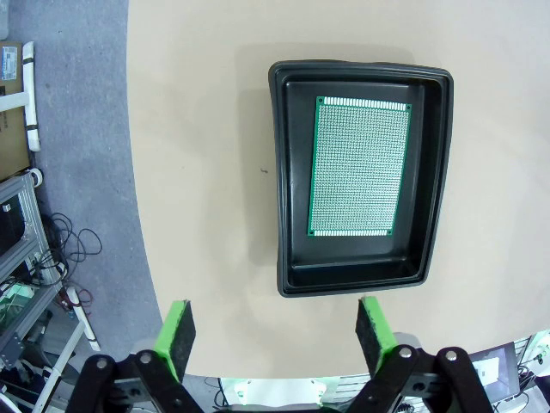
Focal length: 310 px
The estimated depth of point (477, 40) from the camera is 7.9 inches.
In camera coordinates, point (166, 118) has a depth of 9.0 inches.
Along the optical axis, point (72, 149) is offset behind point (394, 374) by 39.2 inches.
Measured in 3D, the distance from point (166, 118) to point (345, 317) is 10.5 inches.
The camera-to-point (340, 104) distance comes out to 8.9 inches.
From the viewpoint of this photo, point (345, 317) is 12.6 inches away.
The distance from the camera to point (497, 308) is 13.1 inches.
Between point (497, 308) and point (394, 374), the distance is 14.7 inches.
